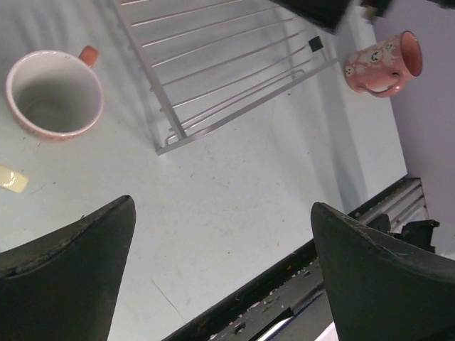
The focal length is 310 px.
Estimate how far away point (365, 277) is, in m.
0.091
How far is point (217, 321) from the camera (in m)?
0.406
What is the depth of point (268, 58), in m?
0.507
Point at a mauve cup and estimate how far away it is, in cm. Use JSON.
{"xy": [54, 94], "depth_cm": 29.5}
